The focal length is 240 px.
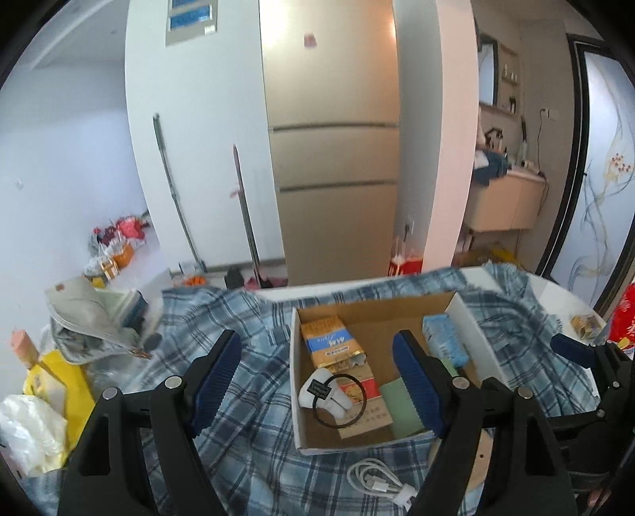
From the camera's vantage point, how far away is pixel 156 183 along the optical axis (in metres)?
1.26

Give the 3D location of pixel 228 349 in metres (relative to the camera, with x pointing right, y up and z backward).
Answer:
(-0.041, -0.038, -0.103)

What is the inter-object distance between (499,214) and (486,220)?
115 mm

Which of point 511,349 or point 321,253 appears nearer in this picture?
point 511,349

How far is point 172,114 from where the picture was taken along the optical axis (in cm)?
103.8

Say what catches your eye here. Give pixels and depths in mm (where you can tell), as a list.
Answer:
- box [294,357]: 257 mm
- grey bag [87,318]
- white cable [377,480]

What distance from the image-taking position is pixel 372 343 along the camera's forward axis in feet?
1.02

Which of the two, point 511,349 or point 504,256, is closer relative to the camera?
point 511,349

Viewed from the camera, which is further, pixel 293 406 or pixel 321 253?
pixel 321 253

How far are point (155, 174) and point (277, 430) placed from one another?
5.301ft

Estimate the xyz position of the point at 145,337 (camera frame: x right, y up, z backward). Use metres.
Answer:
(-0.283, -0.115, -0.318)

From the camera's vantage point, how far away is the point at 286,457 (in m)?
0.19

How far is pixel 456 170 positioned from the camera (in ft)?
3.38

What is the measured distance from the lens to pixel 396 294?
39.2cm

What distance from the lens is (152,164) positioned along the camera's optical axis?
118.4cm

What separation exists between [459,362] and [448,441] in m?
0.26

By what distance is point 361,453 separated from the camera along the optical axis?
19.5 cm

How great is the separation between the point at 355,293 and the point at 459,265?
1.62m
